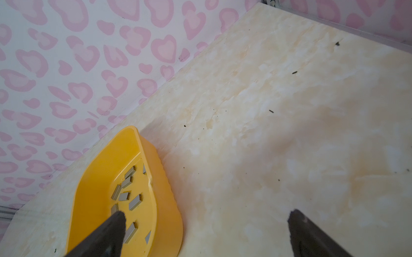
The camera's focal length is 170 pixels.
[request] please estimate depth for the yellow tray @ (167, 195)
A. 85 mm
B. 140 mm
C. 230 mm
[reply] C.
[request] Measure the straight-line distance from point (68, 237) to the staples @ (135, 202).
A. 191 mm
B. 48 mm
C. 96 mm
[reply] C.
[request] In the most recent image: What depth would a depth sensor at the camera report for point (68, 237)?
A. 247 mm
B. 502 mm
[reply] A.
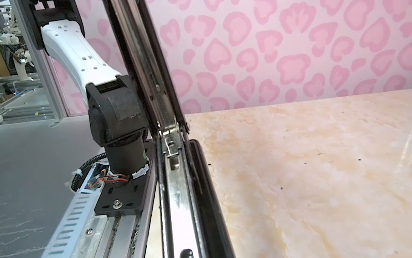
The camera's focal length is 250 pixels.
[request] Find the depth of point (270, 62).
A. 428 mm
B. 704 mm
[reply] B.
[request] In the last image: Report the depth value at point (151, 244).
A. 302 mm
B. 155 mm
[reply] A.
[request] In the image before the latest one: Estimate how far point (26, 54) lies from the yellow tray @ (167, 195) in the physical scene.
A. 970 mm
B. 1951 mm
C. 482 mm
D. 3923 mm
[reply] C.
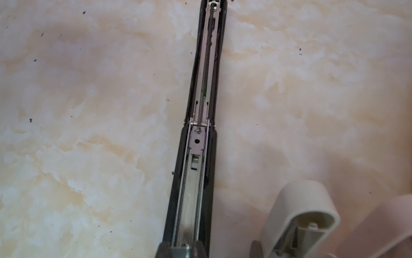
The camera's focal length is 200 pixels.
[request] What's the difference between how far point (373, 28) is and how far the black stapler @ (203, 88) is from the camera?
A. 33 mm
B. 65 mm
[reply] B.
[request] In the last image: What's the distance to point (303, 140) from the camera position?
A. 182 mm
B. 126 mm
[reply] A.
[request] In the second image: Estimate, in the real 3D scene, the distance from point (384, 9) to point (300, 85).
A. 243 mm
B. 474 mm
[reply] A.
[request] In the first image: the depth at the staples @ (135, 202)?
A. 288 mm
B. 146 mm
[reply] A.
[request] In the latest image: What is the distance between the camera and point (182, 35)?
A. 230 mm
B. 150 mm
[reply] A.
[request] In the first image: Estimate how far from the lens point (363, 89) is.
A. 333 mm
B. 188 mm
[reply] B.
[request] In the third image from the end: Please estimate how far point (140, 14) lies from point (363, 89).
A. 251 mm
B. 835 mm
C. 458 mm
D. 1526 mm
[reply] C.
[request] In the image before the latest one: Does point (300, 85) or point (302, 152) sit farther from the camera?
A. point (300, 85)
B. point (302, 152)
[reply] A.
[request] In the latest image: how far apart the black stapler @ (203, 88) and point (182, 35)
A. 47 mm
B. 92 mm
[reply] B.
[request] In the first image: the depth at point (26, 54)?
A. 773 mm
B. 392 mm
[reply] B.
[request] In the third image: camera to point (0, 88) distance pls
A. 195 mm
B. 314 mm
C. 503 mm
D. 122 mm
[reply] A.
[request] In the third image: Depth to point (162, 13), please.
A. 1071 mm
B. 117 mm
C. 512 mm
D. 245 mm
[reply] D.
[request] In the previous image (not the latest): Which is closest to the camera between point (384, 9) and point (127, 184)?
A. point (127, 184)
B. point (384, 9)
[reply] A.
